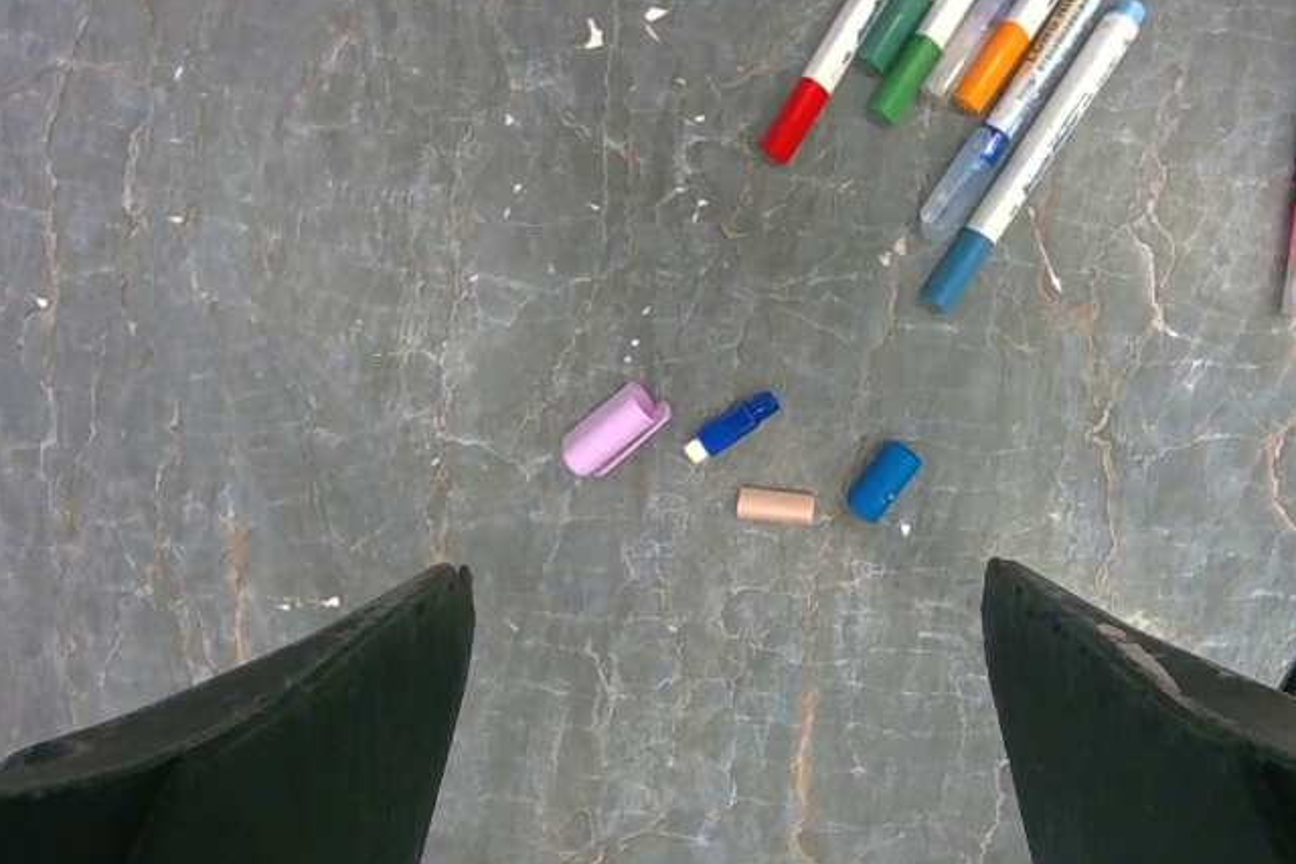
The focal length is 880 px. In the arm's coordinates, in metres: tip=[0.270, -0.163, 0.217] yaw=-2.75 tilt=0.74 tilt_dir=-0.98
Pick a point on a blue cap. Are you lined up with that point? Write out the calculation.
Blue cap: at (944, 288)
Spot straight below the gripper: (817, 433)
Offset right in the image ≈ 0.048 m
Offset up in the image ≈ 0.056 m
Image right, in the arm's axes = (cos(yaw), sin(yaw)) = (cos(-2.75), sin(-2.75)) = (-0.924, -0.382)
Image up, in the arm's axes = (-sin(yaw), cos(yaw)) = (0.382, -0.924)
Move = offset right × image right + offset up × image up = 0.048 × (-0.924, -0.382) + 0.056 × (0.382, -0.924) = (-0.023, -0.070) m
Target = tip + move = (0.270, -0.163) + (-0.023, -0.070) = (0.247, -0.233) m
Distance to move = √((-0.023)² + (-0.070)²) = 0.074 m
Lined up (within 0.02 m)? 0.074 ≥ 0.02, so no
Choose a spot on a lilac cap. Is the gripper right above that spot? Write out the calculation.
Lilac cap: at (628, 419)
Spot straight below the gripper: (817, 433)
Offset right in the image ≈ -0.071 m
Offset up in the image ≈ 0.007 m
Image right, in the arm's axes = (cos(yaw), sin(yaw)) = (cos(-2.75), sin(-2.75)) = (-0.924, -0.382)
Image up, in the arm's axes = (-sin(yaw), cos(yaw)) = (0.382, -0.924)
Move = offset right × image right + offset up × image up = -0.071 × (-0.924, -0.382) + 0.007 × (0.382, -0.924) = (0.068, 0.021) m
Target = tip + move = (0.270, -0.163) + (0.068, 0.021) = (0.338, -0.142) m
Distance to move = √(0.068² + 0.021²) = 0.071 m
Lined up (within 0.02 m)? 0.071 ≥ 0.02, so no
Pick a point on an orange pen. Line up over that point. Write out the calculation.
Orange pen: at (1003, 51)
Spot straight below the gripper: (817, 433)
Offset right in the image ≈ 0.066 m
Offset up in the image ≈ 0.138 m
Image right, in the arm's axes = (cos(yaw), sin(yaw)) = (cos(-2.75), sin(-2.75)) = (-0.924, -0.382)
Image up, in the arm's axes = (-sin(yaw), cos(yaw)) = (0.382, -0.924)
Move = offset right × image right + offset up × image up = 0.066 × (-0.924, -0.382) + 0.138 × (0.382, -0.924) = (-0.008, -0.153) m
Target = tip + move = (0.270, -0.163) + (-0.008, -0.153) = (0.262, -0.316) m
Distance to move = √((-0.008)² + (-0.153)²) = 0.153 m
Lined up before moving (within 0.02 m)? 0.153 ≥ 0.02, so no
